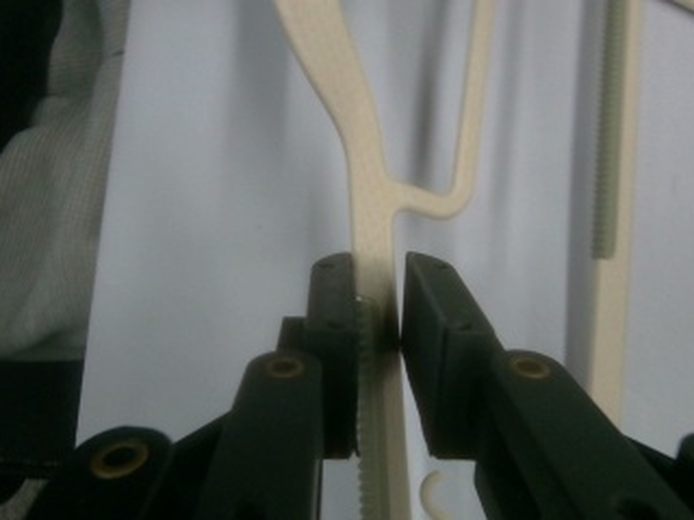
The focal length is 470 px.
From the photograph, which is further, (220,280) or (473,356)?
(220,280)

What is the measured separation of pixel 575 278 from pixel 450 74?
0.08 metres

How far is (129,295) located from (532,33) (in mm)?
164

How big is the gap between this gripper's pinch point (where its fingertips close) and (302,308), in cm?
4.4

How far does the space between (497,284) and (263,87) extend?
104 mm

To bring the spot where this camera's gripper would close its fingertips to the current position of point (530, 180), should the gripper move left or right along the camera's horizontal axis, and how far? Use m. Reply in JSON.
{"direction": "right", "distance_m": 0.054}

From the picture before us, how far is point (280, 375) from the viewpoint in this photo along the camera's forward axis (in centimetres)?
6.6

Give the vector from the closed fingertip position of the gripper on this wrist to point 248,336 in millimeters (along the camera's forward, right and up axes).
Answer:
(38, -38, -18)

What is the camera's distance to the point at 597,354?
0.473 feet

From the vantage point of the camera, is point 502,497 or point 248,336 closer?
point 502,497

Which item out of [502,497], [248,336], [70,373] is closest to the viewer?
[502,497]

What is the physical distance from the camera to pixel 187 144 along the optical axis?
6.44 inches

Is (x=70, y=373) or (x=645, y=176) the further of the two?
(x=70, y=373)

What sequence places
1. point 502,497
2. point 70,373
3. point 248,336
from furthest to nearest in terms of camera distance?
point 70,373 > point 248,336 > point 502,497

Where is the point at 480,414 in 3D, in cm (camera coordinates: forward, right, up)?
(7.1, 2.0, -2.3)

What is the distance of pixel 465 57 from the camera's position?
0.536 feet

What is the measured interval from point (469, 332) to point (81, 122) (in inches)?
9.90

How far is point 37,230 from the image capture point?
0.24 m

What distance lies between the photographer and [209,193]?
16.0 centimetres

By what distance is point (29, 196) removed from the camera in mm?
238

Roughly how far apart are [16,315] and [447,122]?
9.23 inches

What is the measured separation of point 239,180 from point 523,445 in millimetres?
128

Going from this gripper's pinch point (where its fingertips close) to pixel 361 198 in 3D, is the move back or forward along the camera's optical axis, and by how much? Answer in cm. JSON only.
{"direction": "back", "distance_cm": 1.8}

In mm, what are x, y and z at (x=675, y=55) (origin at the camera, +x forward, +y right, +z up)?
(160, 110, 69)

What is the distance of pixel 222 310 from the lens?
15.2cm

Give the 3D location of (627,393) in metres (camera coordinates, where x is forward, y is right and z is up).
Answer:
(0.142, 0.084, -0.040)

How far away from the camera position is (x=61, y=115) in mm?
248
